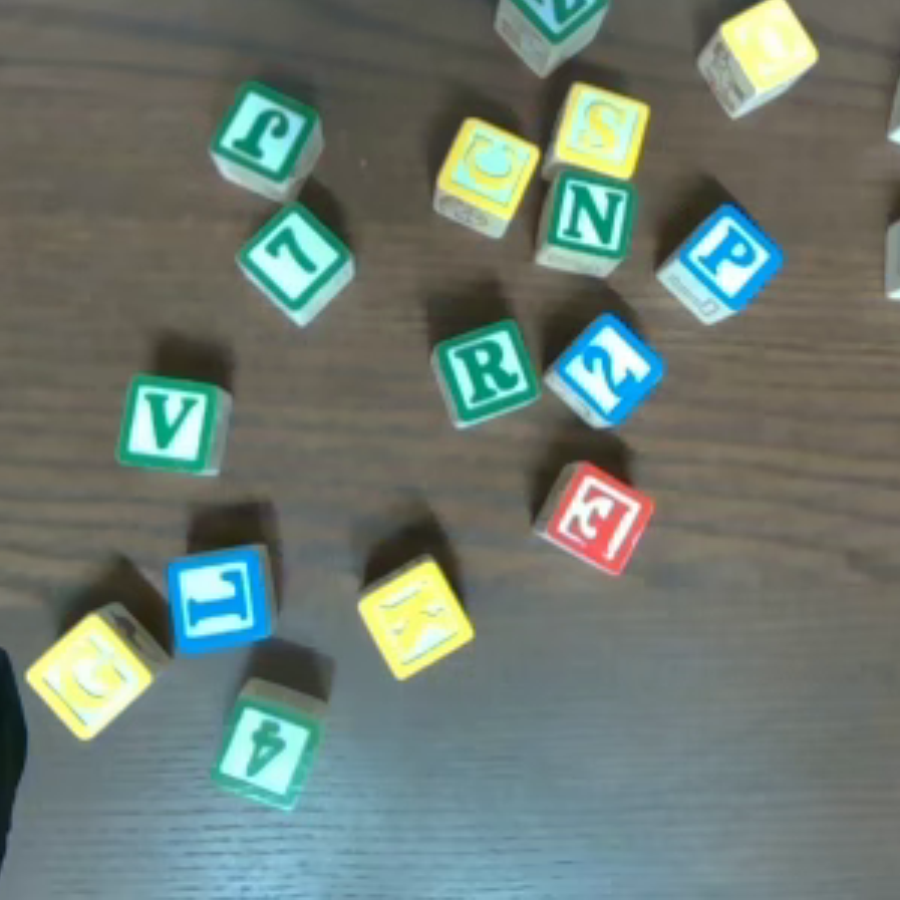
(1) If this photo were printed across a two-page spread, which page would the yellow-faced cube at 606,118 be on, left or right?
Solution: Right.
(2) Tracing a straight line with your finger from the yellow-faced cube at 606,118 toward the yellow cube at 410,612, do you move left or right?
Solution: Left.
